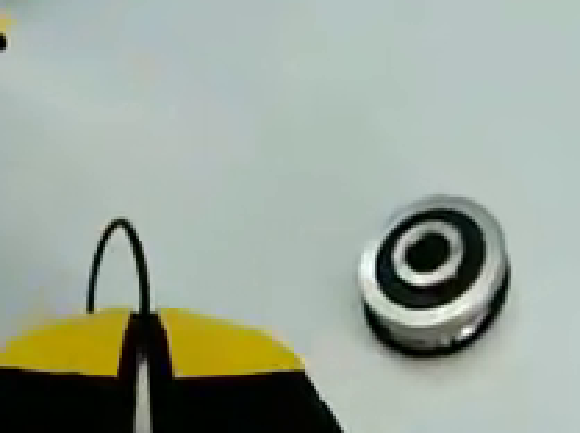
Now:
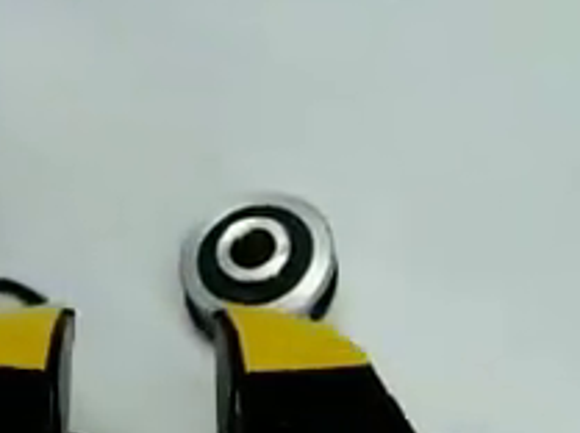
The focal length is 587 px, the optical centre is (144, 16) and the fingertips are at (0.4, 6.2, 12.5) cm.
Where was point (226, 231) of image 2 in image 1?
[399, 239]
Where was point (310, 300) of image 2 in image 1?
[482, 301]
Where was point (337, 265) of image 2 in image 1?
[507, 261]
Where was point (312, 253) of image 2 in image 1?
[484, 252]
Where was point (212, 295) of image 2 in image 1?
[390, 302]
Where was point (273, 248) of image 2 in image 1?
[447, 250]
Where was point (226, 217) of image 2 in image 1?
[397, 226]
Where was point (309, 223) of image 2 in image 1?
[478, 222]
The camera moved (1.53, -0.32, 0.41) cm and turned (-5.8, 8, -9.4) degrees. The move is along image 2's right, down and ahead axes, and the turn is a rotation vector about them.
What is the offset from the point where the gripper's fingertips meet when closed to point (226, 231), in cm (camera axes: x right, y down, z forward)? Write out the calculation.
Match in image 1: (399, 239)
Lens distortion: too large to triangulate
Depth by eye ≈ 15.1 cm
Right of the camera ≈ 2.2 cm
Down from the camera ≈ 5.9 cm
Offset = (right, down, depth) − fingertips = (2.2, 5.9, 15.1) − (0.4, 6.2, 12.5) = (1.8, -0.3, 2.6) cm
Is that point where the fingertips would close? no
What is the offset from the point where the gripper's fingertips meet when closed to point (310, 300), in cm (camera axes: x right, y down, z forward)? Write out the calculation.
Match in image 1: (482, 301)
Lens distortion: too large to triangulate
Depth by eye ≈ 13.0 cm
Right of the camera ≈ 4.1 cm
Down from the camera ≈ 7.1 cm
Offset = (right, down, depth) − fingertips = (4.1, 7.1, 13.0) − (0.4, 6.2, 12.5) = (3.7, 0.9, 0.5) cm
Is that point where the fingertips would close? maybe
